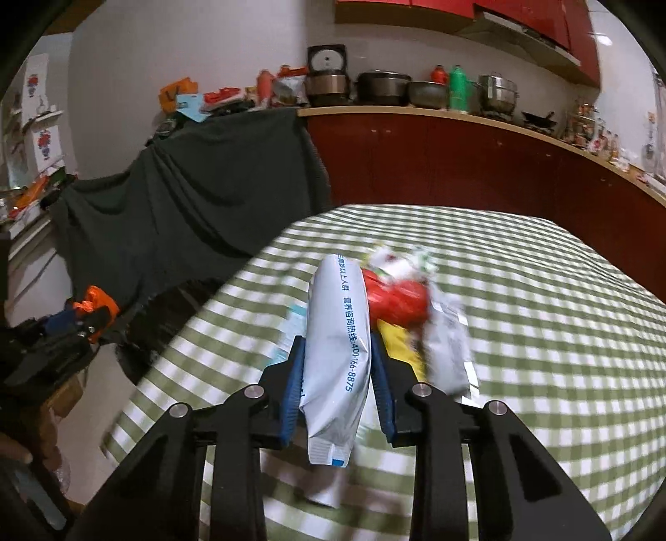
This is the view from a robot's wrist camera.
Is the long white packet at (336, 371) more than 2.6 in in width? (yes/no) No
Seen from the camera, does the long white packet appear farther or closer than the red plastic bag at (401, 303)? Closer
